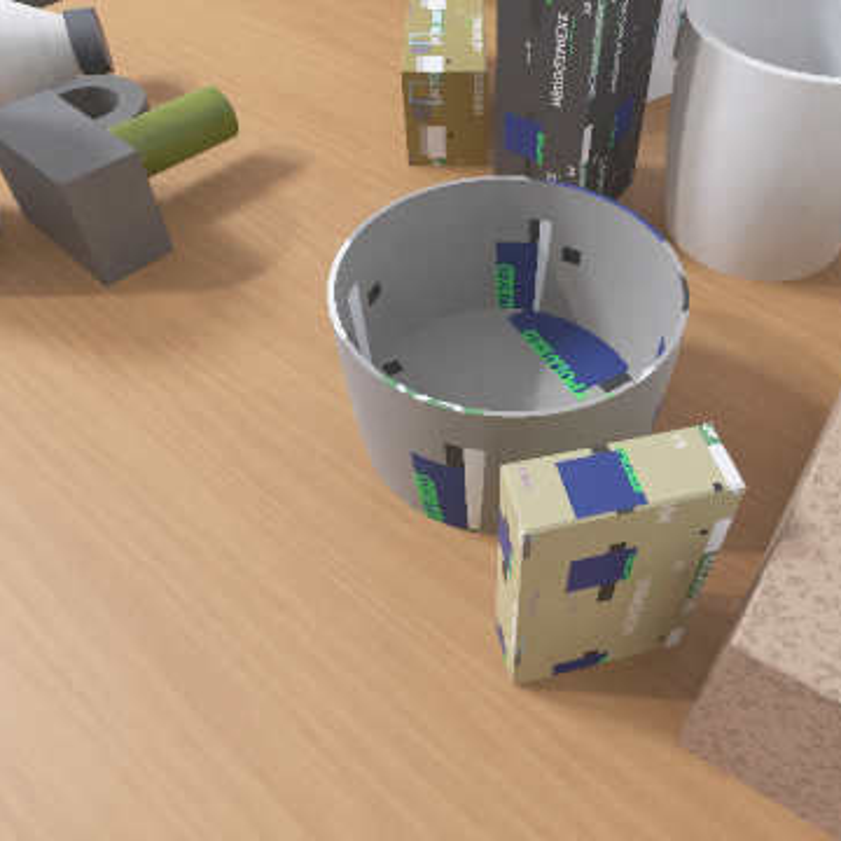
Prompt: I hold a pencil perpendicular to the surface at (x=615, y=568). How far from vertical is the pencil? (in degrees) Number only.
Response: 90

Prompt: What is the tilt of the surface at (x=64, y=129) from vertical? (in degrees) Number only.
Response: 90

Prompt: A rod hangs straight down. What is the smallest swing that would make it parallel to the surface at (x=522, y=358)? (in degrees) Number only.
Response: 90

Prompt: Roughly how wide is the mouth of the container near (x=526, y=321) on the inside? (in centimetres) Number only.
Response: 10.1

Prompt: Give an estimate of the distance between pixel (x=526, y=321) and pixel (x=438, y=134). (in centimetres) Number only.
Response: 11.7

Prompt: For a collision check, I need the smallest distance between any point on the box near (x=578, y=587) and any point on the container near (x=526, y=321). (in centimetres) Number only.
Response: 2.4

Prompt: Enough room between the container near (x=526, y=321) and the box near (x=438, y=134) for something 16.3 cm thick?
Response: No.

